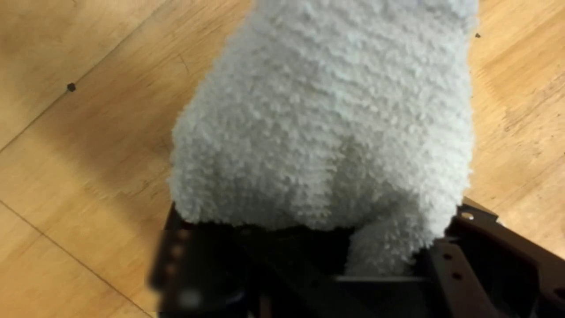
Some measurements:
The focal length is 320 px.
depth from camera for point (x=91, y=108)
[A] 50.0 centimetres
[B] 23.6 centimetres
[B]

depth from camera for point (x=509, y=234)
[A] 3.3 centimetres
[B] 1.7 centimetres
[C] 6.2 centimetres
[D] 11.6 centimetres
[D]

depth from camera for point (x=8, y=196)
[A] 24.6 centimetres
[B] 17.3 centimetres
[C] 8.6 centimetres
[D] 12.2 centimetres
[A]

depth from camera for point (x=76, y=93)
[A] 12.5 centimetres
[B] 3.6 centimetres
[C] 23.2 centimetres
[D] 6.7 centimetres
[C]

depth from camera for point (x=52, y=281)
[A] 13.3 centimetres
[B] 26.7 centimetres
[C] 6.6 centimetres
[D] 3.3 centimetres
[B]

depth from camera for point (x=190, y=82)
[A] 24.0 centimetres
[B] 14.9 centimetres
[A]

